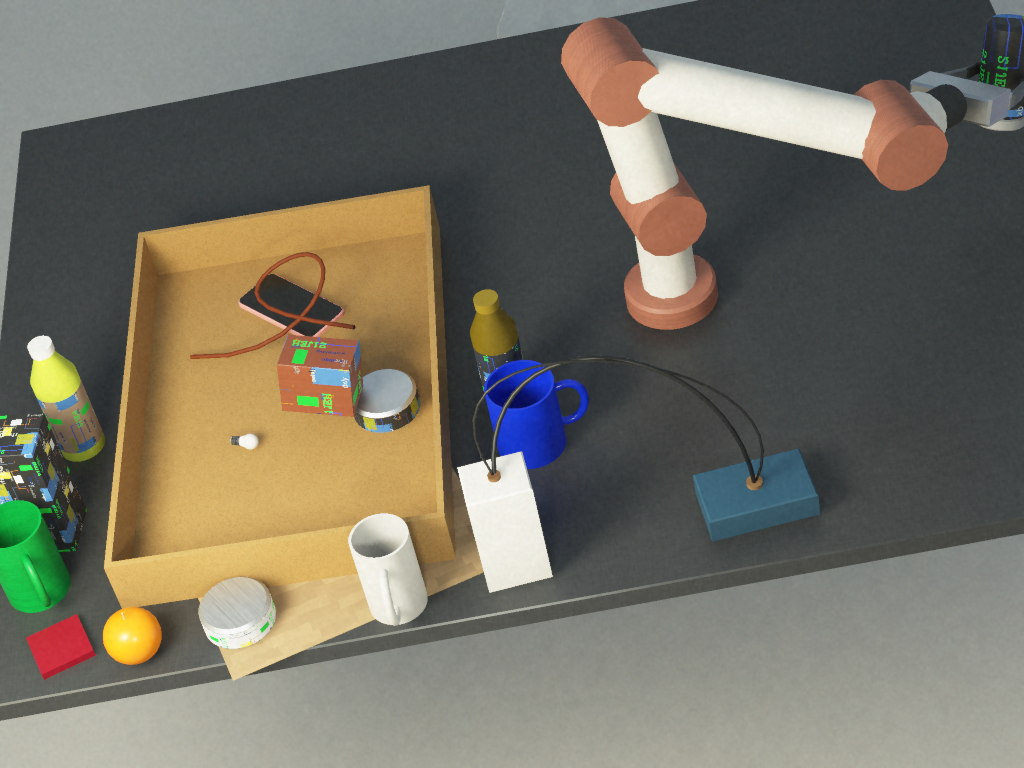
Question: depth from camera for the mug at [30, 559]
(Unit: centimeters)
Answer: The depth is 254 cm.

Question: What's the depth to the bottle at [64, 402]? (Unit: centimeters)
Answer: 271 cm or so.

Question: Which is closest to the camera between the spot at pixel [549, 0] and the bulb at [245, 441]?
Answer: The bulb at [245, 441] is closer to the camera.

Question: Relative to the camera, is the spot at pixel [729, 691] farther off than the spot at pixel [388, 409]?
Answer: yes

